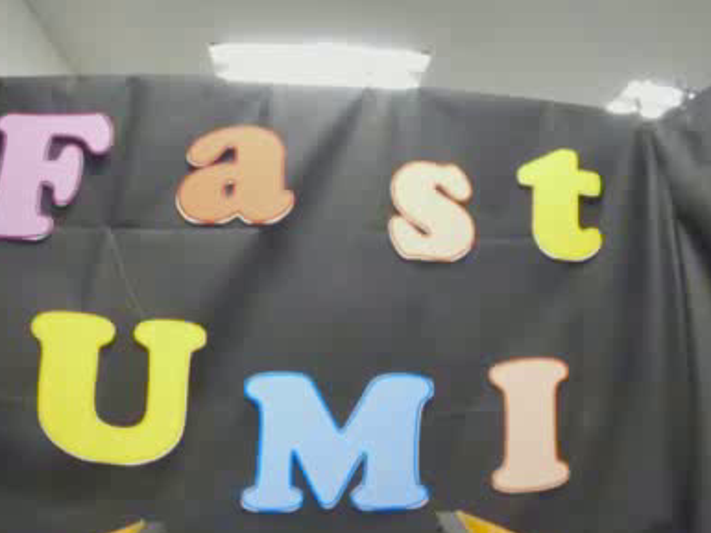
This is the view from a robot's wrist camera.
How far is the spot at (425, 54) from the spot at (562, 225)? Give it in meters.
Roughly 2.415 meters in a straight line.
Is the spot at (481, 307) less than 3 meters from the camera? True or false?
True
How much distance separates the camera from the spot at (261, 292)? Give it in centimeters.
About 116.9 centimeters from the camera.
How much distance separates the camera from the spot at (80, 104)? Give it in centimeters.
Depth: 124.3 centimeters.
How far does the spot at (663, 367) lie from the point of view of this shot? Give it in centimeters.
Its depth is about 117.7 centimeters.
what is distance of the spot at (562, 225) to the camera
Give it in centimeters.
128.4 centimeters from the camera.
